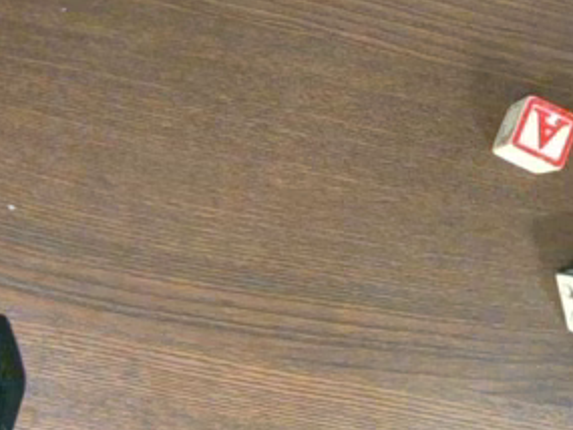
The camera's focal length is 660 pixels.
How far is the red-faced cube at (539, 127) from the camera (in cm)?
34.9
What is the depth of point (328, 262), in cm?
34.4
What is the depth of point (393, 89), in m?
0.364
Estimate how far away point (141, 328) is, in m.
0.329
